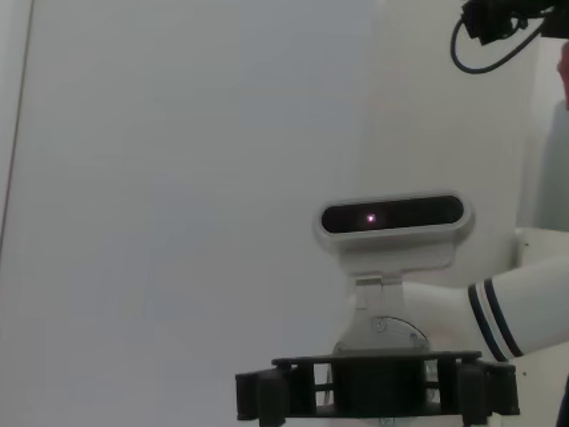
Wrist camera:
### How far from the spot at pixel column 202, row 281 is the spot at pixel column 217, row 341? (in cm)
around 6.4 centimeters

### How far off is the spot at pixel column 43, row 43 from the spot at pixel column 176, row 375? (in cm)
around 39.7 centimeters

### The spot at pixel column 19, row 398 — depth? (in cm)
around 85.9 centimeters

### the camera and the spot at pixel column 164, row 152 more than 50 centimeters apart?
yep

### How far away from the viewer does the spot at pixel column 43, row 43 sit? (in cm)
around 89.5 centimeters

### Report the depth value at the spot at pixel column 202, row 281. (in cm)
around 84.2 centimeters

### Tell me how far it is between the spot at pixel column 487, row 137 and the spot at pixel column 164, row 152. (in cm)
around 119.0 centimeters

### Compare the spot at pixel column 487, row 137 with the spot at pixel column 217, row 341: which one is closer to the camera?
the spot at pixel column 217, row 341

